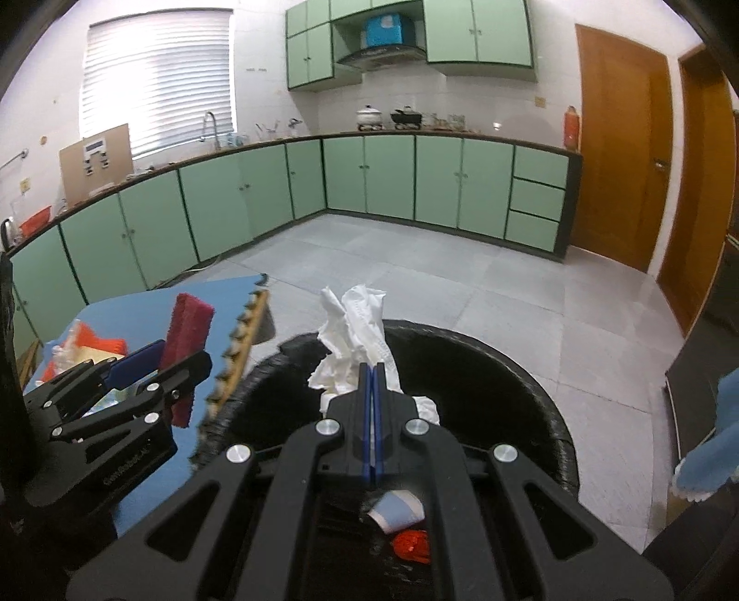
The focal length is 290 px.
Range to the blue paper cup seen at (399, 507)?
0.344 metres
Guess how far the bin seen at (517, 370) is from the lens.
0.262 metres
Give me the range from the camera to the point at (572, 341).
1.014 metres
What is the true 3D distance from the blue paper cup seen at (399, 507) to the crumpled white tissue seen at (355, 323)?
0.365 metres
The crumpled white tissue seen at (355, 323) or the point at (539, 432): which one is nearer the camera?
the crumpled white tissue seen at (355, 323)
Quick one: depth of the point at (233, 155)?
1.623 metres
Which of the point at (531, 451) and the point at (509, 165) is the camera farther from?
the point at (509, 165)
